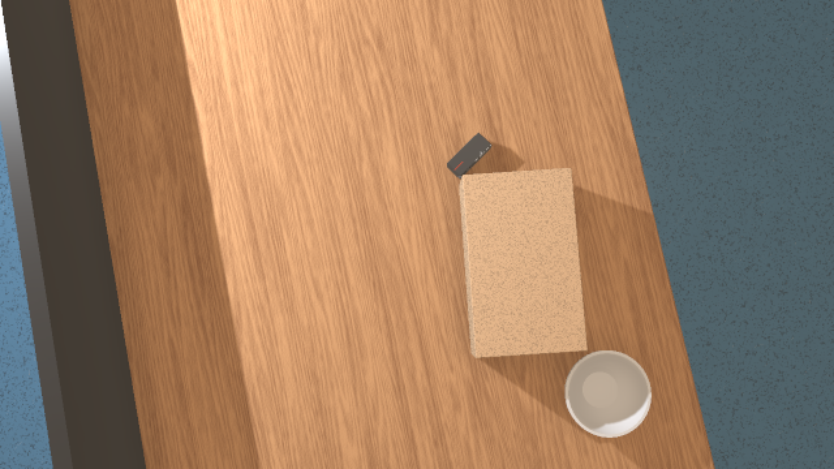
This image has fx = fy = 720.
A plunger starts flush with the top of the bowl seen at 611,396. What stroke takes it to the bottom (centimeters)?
4.0 cm.
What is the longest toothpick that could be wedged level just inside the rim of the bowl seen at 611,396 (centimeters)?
9.7 cm.
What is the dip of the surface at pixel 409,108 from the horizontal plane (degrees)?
0 deg.
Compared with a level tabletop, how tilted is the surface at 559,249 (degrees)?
0 deg.
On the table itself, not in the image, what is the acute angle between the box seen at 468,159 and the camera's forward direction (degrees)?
49 deg.
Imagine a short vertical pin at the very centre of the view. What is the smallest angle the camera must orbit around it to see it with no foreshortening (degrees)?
84 deg.
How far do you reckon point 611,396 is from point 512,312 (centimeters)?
19.0 cm.
